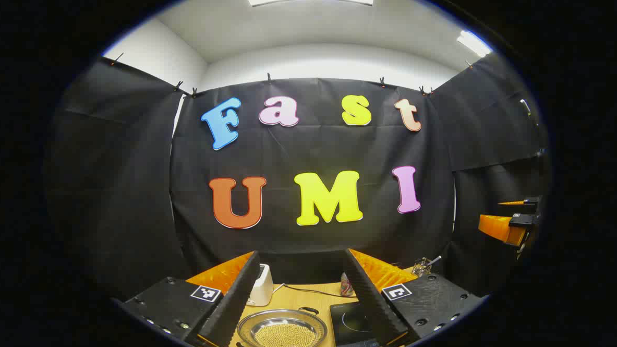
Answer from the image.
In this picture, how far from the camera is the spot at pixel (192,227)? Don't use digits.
Seven hundred four millimetres.

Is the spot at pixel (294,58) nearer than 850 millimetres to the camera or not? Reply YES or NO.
NO.

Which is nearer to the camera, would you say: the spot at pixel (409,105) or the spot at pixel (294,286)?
The spot at pixel (294,286).

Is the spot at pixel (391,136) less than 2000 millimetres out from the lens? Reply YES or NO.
YES.

